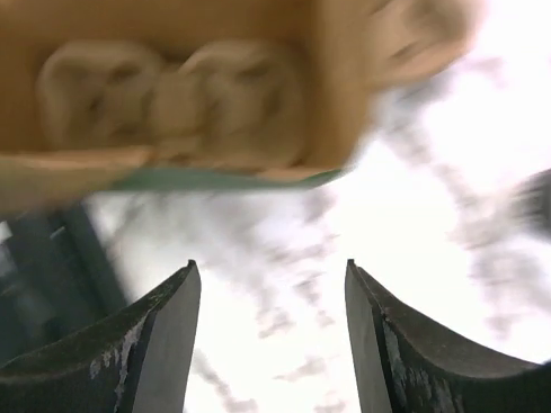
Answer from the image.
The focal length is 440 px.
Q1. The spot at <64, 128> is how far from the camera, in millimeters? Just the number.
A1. 371

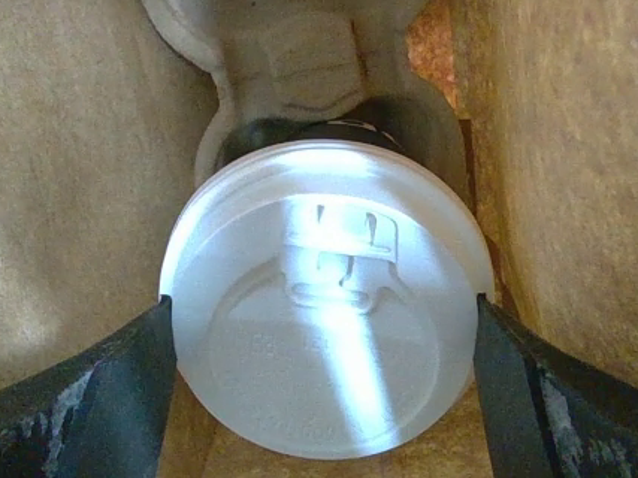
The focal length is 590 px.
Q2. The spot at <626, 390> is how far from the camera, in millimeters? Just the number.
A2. 87

